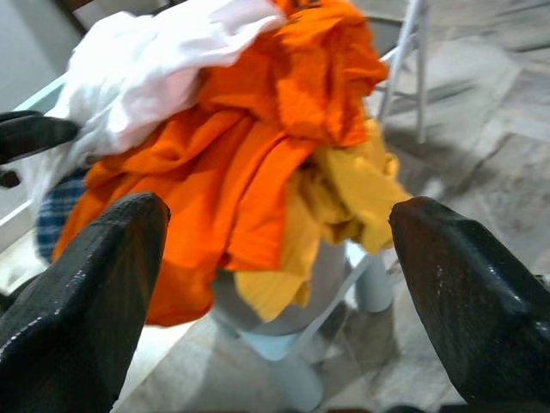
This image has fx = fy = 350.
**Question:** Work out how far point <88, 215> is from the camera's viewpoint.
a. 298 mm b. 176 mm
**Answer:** a

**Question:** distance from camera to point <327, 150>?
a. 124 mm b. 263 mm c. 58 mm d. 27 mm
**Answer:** b

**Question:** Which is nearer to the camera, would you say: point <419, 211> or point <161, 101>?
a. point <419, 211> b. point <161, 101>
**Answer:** a

